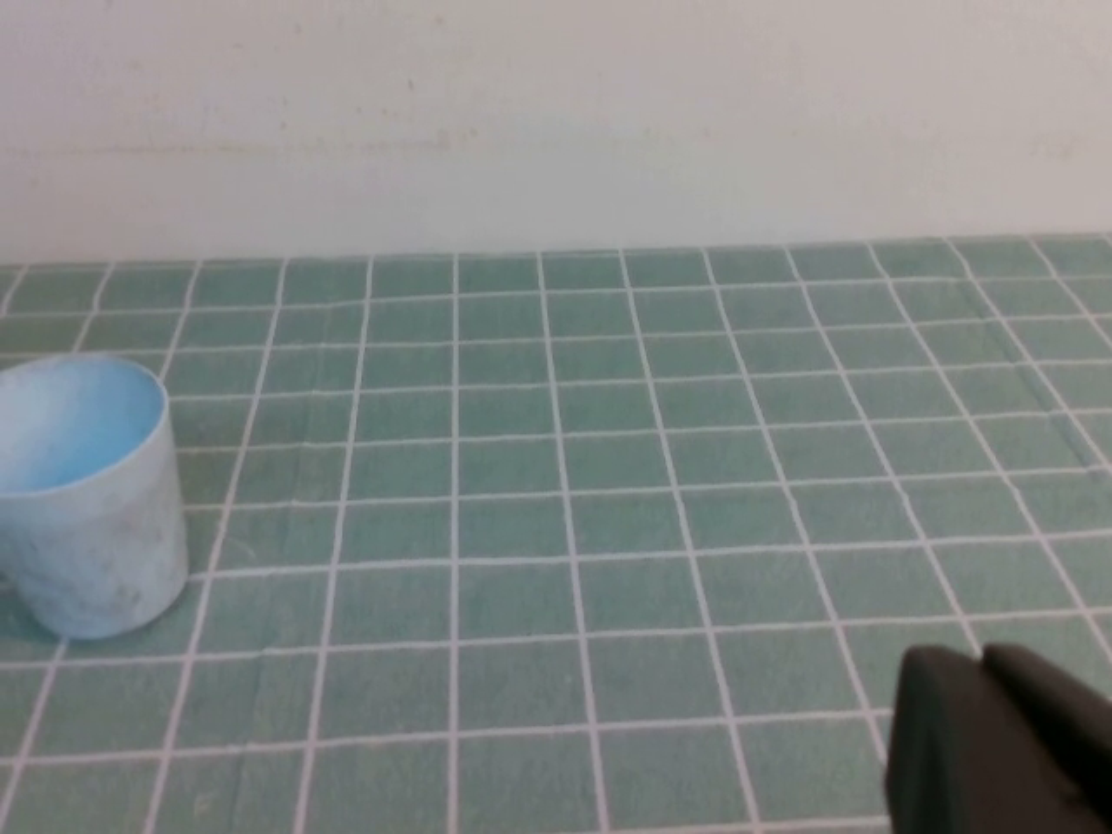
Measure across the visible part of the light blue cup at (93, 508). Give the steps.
Physical span ≈ 10.2 cm
Opposite edges: (93, 355), (93, 640)
Span in pixels = 640 − 355 = 285 px
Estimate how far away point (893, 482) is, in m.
0.456
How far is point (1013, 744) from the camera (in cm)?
8.9
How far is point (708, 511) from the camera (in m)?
0.439
